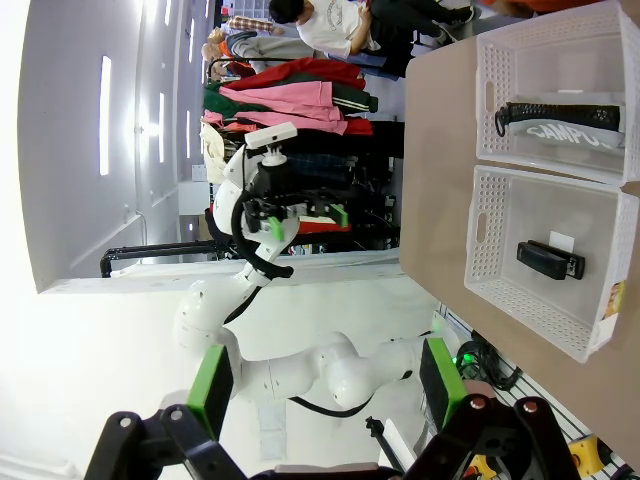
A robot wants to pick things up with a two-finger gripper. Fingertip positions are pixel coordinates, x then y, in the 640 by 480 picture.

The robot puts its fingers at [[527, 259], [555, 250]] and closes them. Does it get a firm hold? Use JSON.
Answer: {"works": false, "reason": "finger_hits_object"}

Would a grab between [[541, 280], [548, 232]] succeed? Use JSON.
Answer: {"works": true}

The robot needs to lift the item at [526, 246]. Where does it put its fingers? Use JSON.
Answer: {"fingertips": [[547, 278], [555, 240]]}

